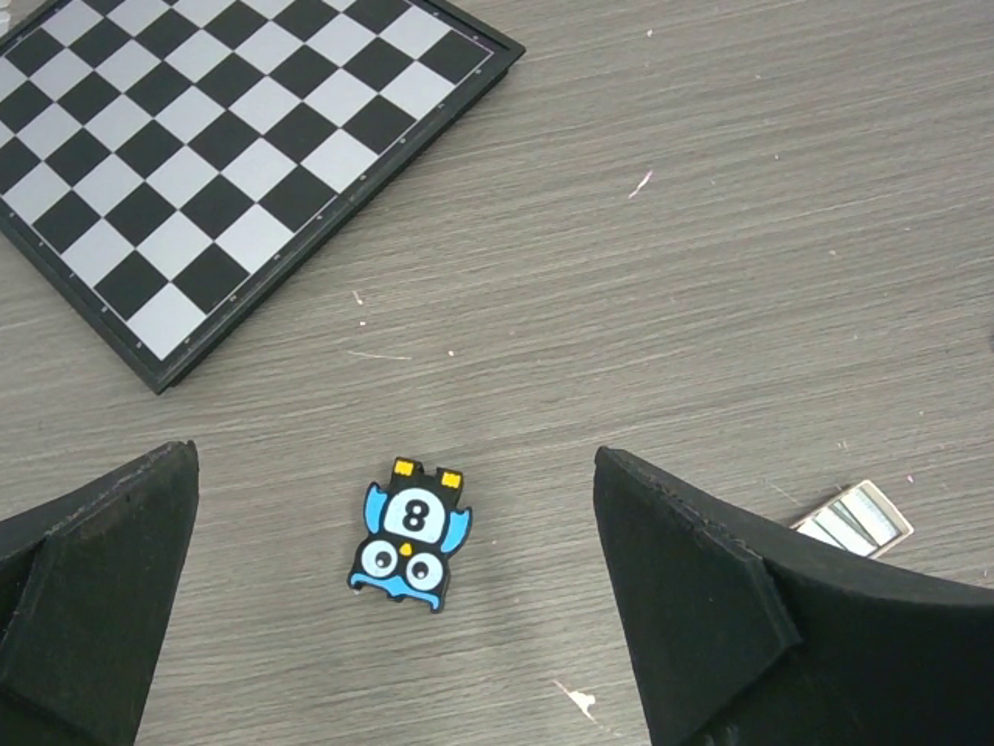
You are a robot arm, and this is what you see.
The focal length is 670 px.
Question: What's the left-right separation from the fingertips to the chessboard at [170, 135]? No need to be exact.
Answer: Left by 15cm

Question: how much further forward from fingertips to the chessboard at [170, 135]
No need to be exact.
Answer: 32cm

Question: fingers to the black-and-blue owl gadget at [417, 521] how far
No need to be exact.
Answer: 19cm

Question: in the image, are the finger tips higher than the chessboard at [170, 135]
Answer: No

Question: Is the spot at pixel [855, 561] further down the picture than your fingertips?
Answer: Yes

